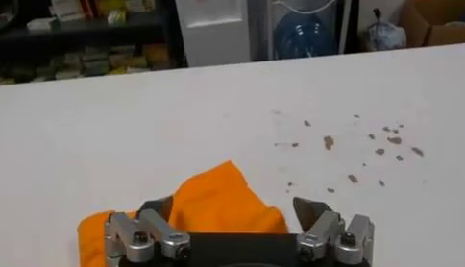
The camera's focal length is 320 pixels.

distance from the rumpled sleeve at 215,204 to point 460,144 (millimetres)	210
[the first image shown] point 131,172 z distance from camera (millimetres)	282
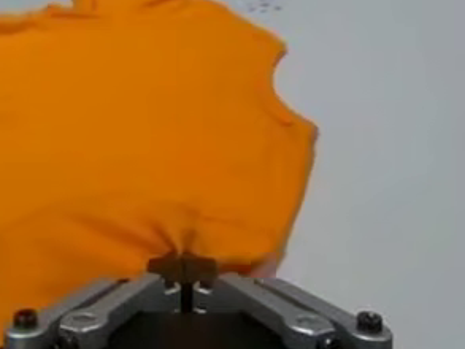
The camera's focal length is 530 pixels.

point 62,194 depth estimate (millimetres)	333
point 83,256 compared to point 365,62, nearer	point 83,256
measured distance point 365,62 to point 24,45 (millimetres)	339
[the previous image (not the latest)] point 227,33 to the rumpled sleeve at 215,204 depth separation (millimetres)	1149
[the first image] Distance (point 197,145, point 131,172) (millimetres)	65
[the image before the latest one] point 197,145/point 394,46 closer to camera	point 197,145
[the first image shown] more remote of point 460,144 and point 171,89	point 171,89
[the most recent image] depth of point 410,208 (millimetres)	333
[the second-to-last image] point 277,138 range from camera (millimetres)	298
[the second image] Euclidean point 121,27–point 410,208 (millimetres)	359
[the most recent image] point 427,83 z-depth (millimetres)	454
